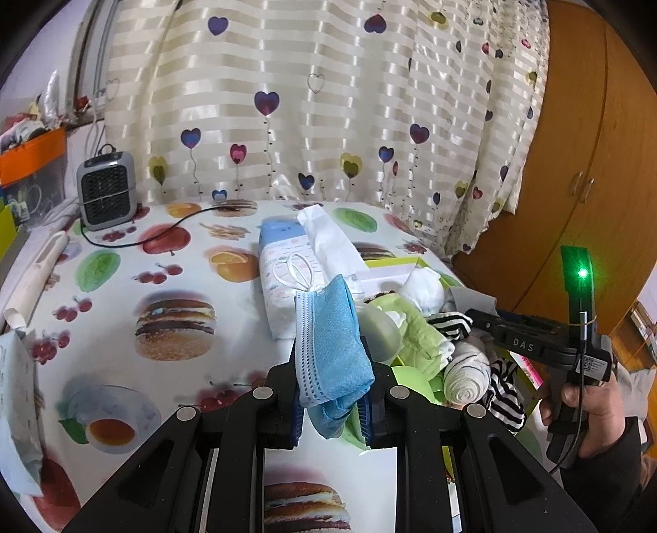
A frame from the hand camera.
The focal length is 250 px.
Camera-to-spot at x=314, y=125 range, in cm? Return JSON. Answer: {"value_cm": 54.2}
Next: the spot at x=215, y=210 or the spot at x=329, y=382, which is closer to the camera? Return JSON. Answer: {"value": "spot at x=329, y=382"}
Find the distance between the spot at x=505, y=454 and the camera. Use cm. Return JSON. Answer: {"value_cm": 4.5}
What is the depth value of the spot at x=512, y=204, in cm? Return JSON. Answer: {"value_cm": 79.1}
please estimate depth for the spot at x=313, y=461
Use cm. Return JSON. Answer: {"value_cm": 16.3}
